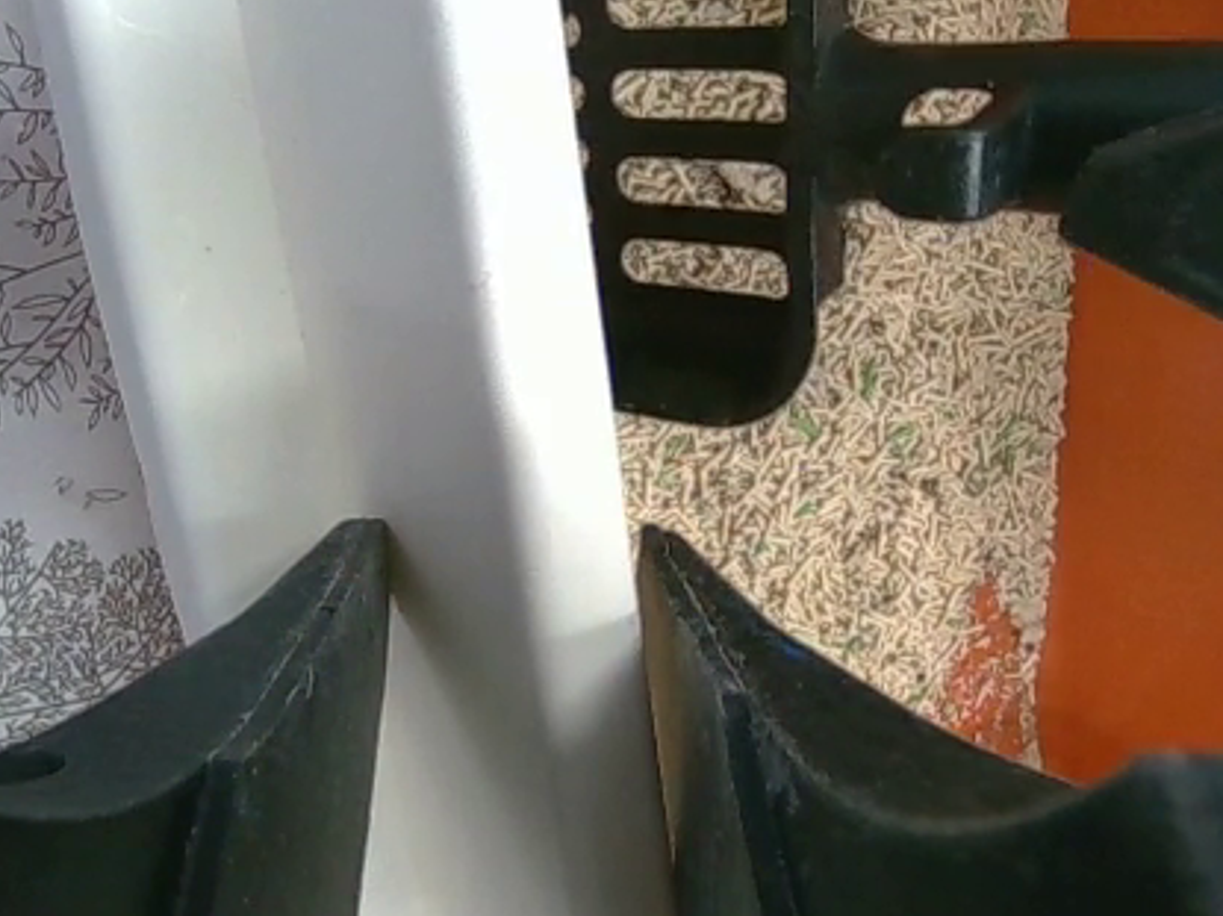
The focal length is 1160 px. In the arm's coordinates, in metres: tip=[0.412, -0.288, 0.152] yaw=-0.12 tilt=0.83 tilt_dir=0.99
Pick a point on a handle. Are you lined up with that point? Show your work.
Handle: at (1065, 98)
Spot straight below the gripper: (281, 414)
Offset right in the image: about 0.062 m
Offset up in the image: about 0.058 m
Image right, in the arm's axes = (cos(yaw), sin(yaw)) = (cos(-0.12), sin(-0.12)) = (0.993, -0.120)
Image up, in the arm's axes = (-sin(yaw), cos(yaw)) = (0.120, 0.993)
Move = offset right * image right + offset up * image up = 0.062 * (0.993, -0.120) + 0.058 * (0.120, 0.993) = (0.069, 0.050) m
New position = tip + move = (0.412, -0.288) + (0.069, 0.050) = (0.481, -0.238) m
Distance to move = sqrt(0.069^2 + 0.050^2) = 0.085 m
Lined up (within 0.02 m)? 0.085 >= 0.02, so no
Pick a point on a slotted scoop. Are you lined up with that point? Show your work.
Slotted scoop: at (711, 349)
Spot straight below the gripper: (281, 414)
Offset right in the image: about 0.047 m
Offset up in the image: about 0.022 m
Image right, in the arm's axes = (cos(yaw), sin(yaw)) = (cos(-0.12), sin(-0.12)) = (0.993, -0.120)
Image up, in the arm's axes = (-sin(yaw), cos(yaw)) = (0.120, 0.993)
Move = offset right * image right + offset up * image up = 0.047 * (0.993, -0.120) + 0.022 * (0.120, 0.993) = (0.049, 0.016) m
New position = tip + move = (0.412, -0.288) + (0.049, 0.016) = (0.461, -0.272) m
Distance to move = sqrt(0.049^2 + 0.016^2) = 0.052 m
Lined up (within 0.02 m)? 0.052 >= 0.02, so no
